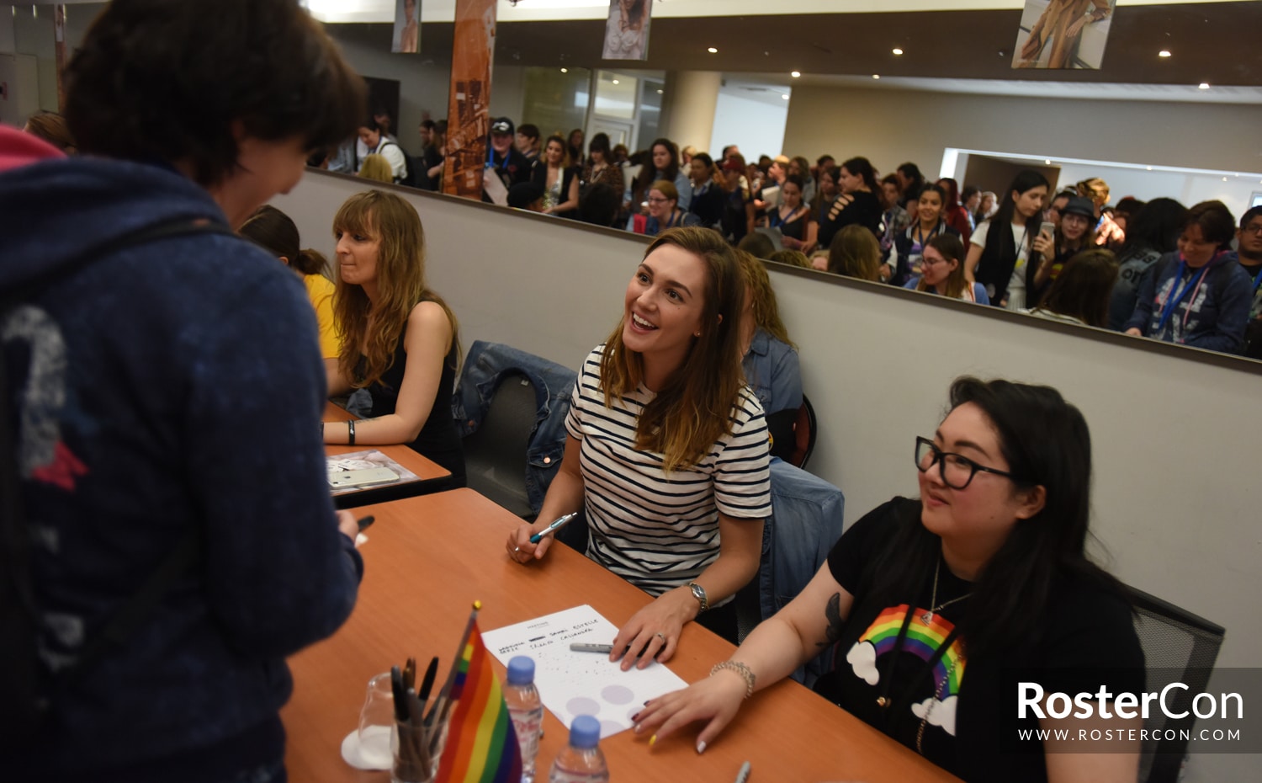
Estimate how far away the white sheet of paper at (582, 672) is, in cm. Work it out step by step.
Opposite edges: (482, 634), (686, 686)
Real span ≈ 32.8 cm
Apparent span = √((686 − 482)² + (686 − 634)²) = 211 px
Focal length ≈ 840 px
Distance from the camera = focal length × real span / apparent span = 840 × 32.8 / 211 = 130.6 cm
